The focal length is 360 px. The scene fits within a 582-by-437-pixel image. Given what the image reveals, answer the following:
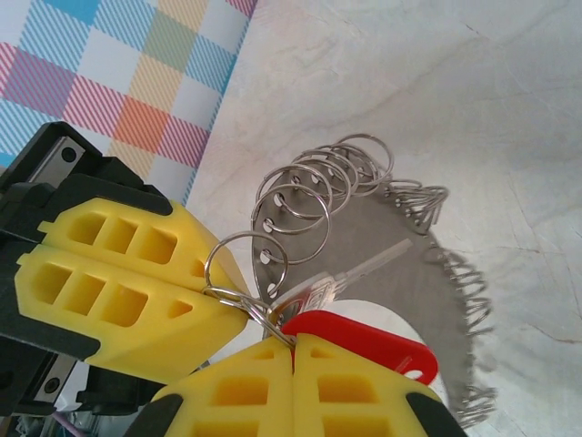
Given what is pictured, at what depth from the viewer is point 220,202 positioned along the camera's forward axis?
609 millimetres

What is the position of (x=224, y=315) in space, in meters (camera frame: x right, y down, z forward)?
(-0.017, 0.026, 0.096)

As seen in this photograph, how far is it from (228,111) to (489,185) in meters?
0.529

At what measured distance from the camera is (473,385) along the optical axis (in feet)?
0.757

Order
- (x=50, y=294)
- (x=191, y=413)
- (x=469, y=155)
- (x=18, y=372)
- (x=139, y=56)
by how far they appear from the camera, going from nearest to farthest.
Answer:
(x=191, y=413)
(x=50, y=294)
(x=18, y=372)
(x=469, y=155)
(x=139, y=56)

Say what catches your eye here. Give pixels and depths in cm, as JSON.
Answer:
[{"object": "keys", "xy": [364, 344], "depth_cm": 9.7}]

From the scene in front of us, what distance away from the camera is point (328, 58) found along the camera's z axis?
1.511 ft

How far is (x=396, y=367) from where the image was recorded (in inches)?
3.98

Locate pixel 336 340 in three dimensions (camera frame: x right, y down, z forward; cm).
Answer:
(1.3, 3.2, 9.6)

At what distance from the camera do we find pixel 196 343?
9.9 centimetres

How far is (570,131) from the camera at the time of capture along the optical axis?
0.225m

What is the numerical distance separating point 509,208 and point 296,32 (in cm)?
43.8

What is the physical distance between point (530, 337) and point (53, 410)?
0.252 metres

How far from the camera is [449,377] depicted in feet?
0.764

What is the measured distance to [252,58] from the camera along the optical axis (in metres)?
0.658

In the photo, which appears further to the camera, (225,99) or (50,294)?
(225,99)

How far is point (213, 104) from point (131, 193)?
72.3cm

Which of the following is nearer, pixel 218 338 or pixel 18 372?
pixel 218 338
